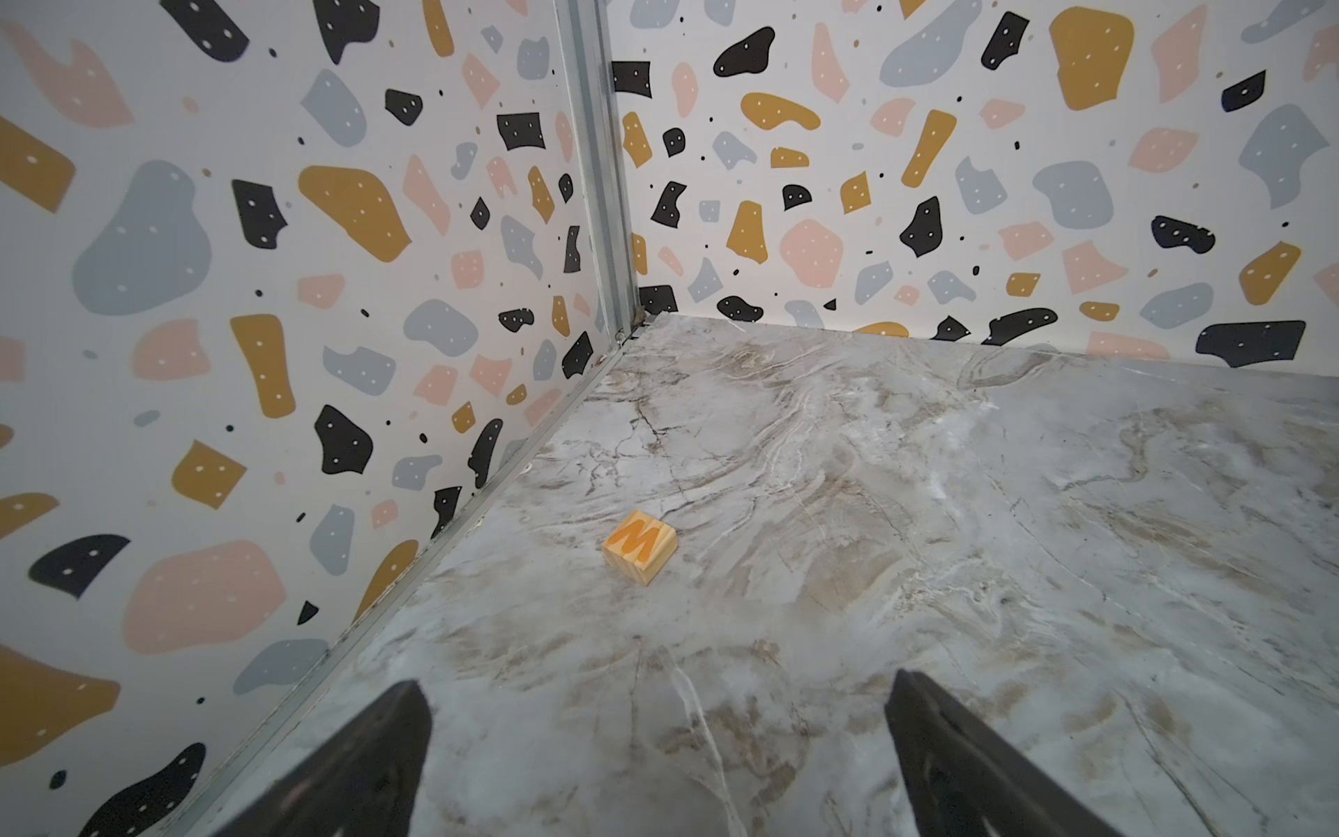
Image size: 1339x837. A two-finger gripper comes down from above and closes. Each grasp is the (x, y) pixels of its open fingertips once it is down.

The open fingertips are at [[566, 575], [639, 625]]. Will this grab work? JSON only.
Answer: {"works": false, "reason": "misses"}

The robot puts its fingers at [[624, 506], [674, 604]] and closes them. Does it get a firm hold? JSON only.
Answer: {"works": true}

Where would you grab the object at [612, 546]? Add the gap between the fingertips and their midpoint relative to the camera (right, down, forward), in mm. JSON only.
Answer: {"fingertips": [[591, 566], [690, 538]], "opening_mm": 57, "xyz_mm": [-11, 59, 266]}

